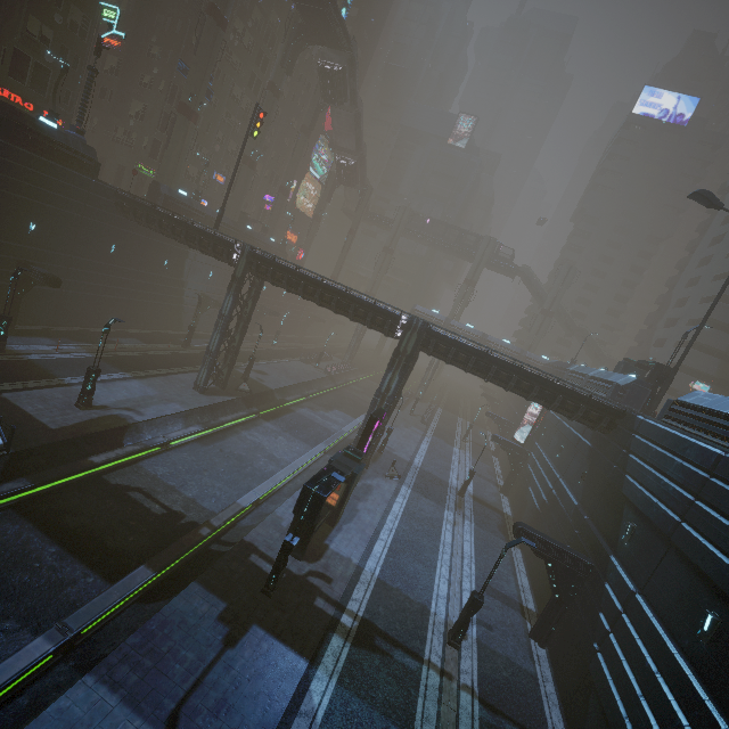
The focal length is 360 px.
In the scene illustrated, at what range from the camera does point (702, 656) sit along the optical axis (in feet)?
34.0

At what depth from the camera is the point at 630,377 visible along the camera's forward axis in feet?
79.2

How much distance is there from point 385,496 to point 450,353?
10872 millimetres

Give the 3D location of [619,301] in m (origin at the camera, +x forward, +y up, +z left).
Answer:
(72.50, 12.57, -50.64)

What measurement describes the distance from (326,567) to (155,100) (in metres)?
48.5

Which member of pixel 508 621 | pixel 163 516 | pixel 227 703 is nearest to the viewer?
pixel 227 703

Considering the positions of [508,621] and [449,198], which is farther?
[449,198]

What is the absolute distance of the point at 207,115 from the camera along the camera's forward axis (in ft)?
151

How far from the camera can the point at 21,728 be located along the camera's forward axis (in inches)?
339

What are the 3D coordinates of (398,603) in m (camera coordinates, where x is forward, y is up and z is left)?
(16.50, -10.80, -1.52)

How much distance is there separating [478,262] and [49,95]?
58.8 meters

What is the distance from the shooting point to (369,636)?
14.3 metres

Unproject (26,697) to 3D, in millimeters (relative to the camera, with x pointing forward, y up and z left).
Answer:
(9516, -8698, 8817)

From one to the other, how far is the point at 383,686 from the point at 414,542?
9122 millimetres

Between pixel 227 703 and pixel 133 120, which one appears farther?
pixel 133 120

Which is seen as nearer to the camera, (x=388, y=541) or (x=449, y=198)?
(x=388, y=541)

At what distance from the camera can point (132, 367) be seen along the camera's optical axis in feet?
92.4

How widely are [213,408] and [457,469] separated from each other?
77.2 ft

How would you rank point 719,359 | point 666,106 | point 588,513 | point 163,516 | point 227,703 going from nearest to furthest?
point 227,703, point 163,516, point 588,513, point 719,359, point 666,106

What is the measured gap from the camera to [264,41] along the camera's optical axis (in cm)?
4909

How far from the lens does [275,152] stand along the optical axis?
58.5 meters

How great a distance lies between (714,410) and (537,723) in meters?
14.0

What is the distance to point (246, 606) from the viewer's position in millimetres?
13344
